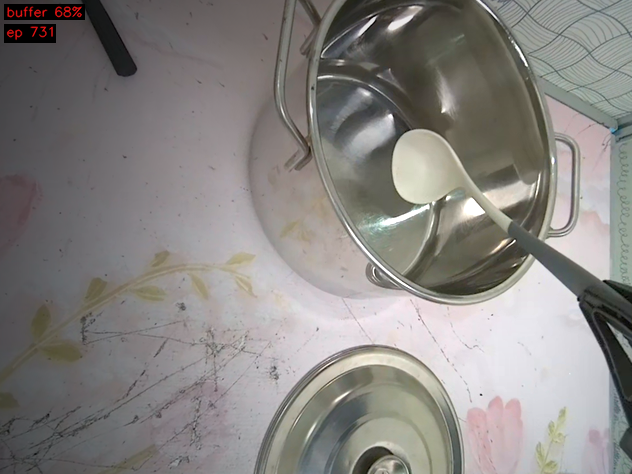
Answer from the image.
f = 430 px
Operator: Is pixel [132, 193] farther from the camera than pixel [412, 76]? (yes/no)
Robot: no
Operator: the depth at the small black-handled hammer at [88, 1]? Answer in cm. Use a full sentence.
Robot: From the lens, the small black-handled hammer at [88, 1] is about 40.2 centimetres away.
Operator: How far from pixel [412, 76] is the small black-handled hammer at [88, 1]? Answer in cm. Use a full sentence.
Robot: The real-world distance between the small black-handled hammer at [88, 1] and pixel [412, 76] is approximately 32.4 centimetres.
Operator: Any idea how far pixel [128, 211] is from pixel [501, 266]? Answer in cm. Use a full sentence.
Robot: A straight line from pixel [128, 211] to pixel [501, 266] would be 34.3 centimetres long.
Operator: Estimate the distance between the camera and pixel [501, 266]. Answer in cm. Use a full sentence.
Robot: In camera coordinates, pixel [501, 266] has a depth of 39.4 centimetres.
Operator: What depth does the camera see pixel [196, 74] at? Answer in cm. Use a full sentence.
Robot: Along the camera's viewing axis, pixel [196, 74] is 44.7 centimetres out.
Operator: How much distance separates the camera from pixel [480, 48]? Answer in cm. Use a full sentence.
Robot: The photo places pixel [480, 48] at a depth of 42.7 centimetres.
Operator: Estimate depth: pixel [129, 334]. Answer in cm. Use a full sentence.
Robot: Pixel [129, 334] has a depth from the camera of 38.9 centimetres.
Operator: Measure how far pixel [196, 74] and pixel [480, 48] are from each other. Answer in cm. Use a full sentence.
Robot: The estimated distance from pixel [480, 48] to pixel [196, 74] is 28.2 centimetres.
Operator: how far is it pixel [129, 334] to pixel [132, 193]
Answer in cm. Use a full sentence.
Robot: In the real scene, pixel [129, 334] and pixel [132, 193] are separated by 11.7 centimetres, point to point.
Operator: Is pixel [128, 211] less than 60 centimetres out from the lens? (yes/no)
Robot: yes
